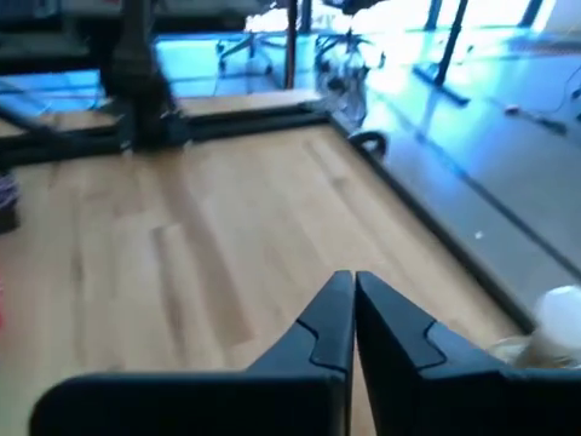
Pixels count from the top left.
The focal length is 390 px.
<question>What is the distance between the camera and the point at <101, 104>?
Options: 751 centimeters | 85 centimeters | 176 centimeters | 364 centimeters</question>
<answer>85 centimeters</answer>
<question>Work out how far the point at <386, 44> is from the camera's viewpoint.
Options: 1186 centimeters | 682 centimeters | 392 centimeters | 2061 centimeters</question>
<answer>392 centimeters</answer>
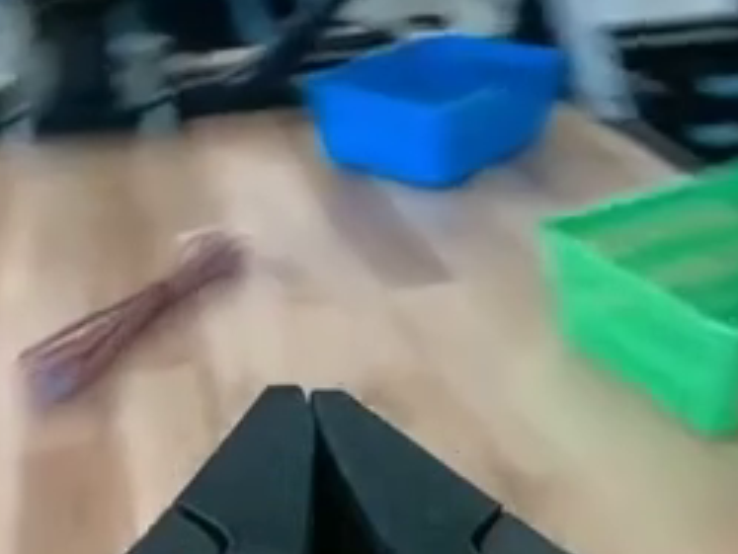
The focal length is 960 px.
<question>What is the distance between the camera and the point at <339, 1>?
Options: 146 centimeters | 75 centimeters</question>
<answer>75 centimeters</answer>
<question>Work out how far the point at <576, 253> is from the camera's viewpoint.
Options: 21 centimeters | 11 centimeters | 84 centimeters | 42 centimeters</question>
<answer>42 centimeters</answer>
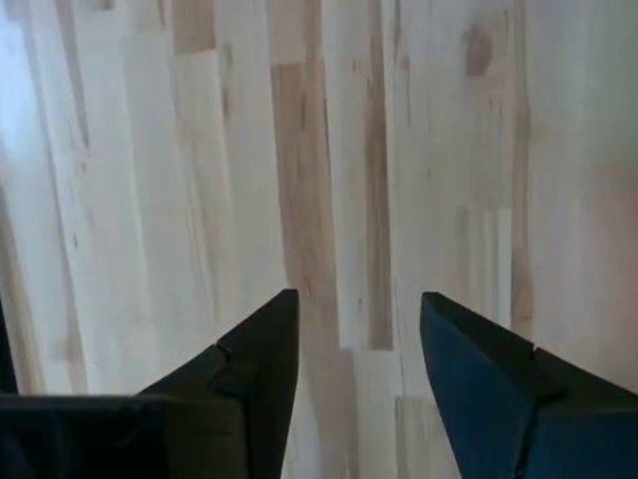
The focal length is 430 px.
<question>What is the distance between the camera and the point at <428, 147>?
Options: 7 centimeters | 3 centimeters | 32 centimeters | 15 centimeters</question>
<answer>32 centimeters</answer>
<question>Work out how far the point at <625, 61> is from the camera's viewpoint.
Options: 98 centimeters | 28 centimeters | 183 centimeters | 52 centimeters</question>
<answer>28 centimeters</answer>
